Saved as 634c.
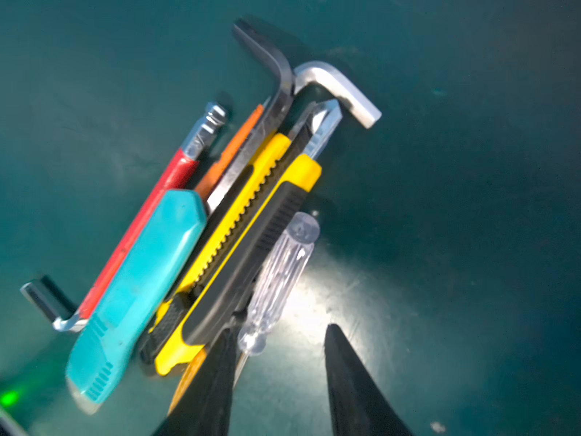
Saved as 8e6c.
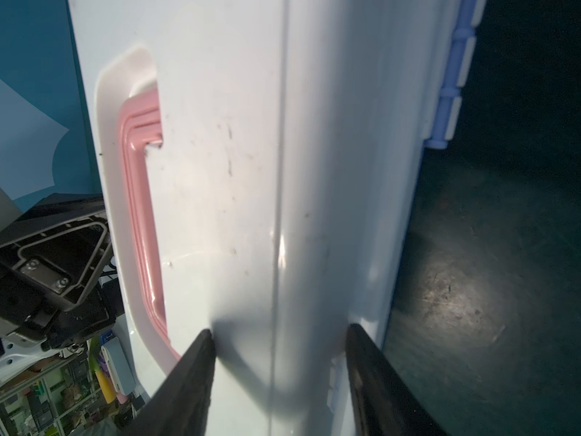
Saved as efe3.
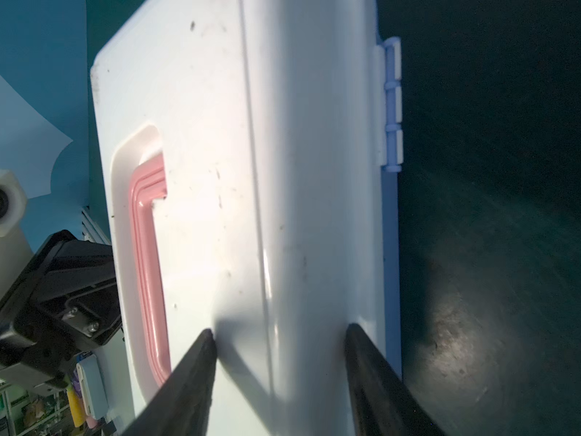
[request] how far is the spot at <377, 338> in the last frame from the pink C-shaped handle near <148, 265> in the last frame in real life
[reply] I'd say 11.4 cm.
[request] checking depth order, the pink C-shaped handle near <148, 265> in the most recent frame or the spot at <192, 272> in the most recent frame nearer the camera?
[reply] The spot at <192, 272> in the most recent frame is the nearer one.
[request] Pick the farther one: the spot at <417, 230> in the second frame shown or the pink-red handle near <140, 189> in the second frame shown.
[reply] The spot at <417, 230> in the second frame shown is deeper.
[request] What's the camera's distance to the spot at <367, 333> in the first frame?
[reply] Estimated at 12.7 cm.
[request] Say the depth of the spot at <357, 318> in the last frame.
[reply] 9.0 cm from the camera.
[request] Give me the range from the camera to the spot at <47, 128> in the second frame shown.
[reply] I'd estimate 46.5 cm.
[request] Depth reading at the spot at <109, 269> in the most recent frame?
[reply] Roughly 16.0 cm from the viewpoint.
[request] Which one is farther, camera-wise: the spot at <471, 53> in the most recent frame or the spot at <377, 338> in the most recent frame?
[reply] The spot at <471, 53> in the most recent frame is the farther one.
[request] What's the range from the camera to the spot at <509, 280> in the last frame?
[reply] It's 14.0 cm away.
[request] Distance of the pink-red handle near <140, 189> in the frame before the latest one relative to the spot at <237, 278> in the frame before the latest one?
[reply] ~6.0 cm
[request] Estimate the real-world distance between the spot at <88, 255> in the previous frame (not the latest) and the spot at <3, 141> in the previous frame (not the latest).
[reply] approx 50.9 cm
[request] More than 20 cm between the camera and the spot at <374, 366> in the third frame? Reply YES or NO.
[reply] NO.
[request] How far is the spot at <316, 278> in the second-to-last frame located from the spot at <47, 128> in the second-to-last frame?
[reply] Straight line: 67.6 cm.
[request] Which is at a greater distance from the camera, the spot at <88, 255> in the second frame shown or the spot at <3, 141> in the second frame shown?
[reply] the spot at <3, 141> in the second frame shown
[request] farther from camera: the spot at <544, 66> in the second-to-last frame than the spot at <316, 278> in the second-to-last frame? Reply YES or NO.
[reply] YES.
